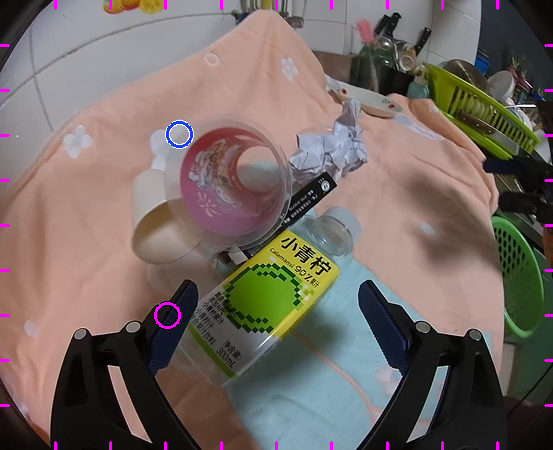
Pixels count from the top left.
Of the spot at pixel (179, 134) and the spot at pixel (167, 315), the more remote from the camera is the spot at pixel (179, 134).
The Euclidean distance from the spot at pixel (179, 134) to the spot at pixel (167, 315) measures 24.8 cm.
